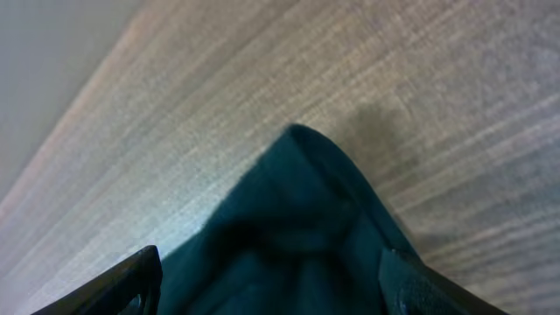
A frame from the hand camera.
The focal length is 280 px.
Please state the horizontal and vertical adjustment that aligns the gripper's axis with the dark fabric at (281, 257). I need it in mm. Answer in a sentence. You'd move 2 millimeters right and 21 millimeters down.
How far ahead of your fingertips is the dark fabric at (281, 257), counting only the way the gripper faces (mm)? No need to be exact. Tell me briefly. 23 millimeters along the approach axis.
